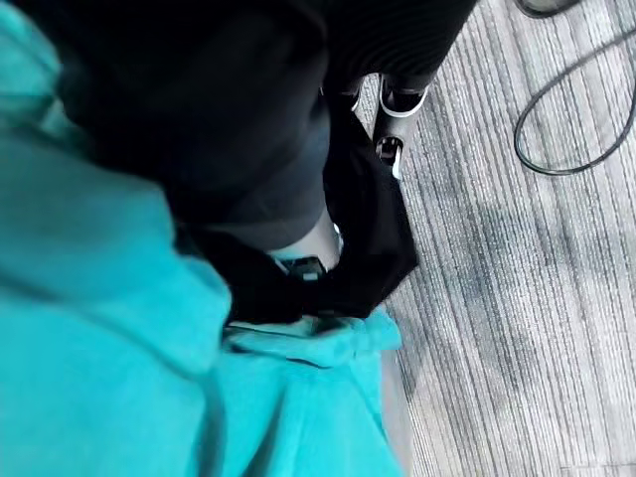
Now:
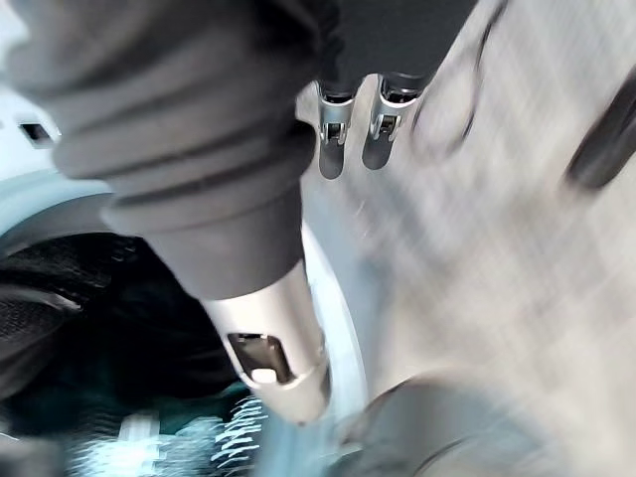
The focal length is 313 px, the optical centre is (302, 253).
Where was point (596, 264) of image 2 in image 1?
out of view
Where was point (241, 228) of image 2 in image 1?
moved
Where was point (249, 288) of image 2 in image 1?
moved
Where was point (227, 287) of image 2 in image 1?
moved
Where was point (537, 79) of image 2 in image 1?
out of view
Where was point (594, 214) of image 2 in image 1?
out of view
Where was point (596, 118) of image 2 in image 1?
out of view
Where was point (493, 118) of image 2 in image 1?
out of view
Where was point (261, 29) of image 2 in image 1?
on the gripper
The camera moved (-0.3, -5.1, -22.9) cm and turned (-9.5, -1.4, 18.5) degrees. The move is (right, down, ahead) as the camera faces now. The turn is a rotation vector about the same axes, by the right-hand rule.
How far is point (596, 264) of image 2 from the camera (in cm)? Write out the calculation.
In image 1: out of view, so can't triangulate
Depth by eye ≈ 50.0 cm
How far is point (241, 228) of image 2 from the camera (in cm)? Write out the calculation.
In image 1: it moved, so can't triangulate
Depth by eye ≈ 6.2 cm
